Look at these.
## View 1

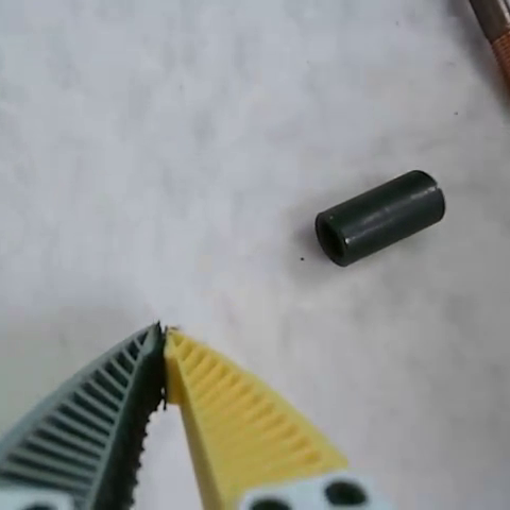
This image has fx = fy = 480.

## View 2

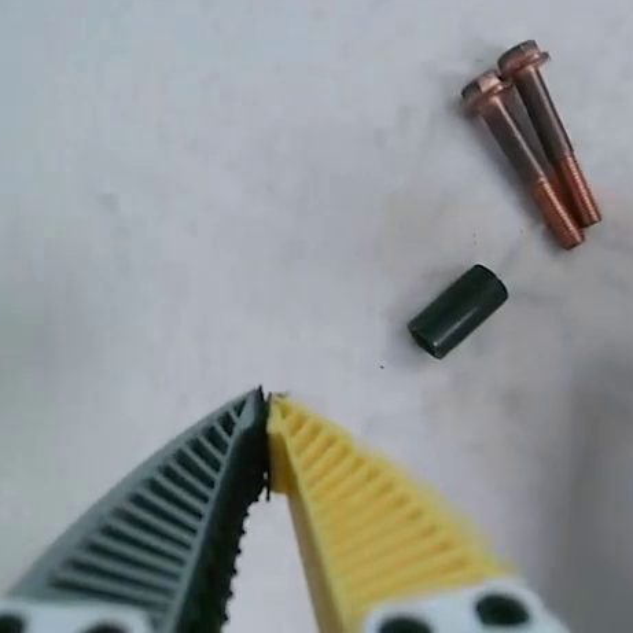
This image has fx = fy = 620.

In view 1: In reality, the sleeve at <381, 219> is 18 mm wide.
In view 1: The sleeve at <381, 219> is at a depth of 145 mm.
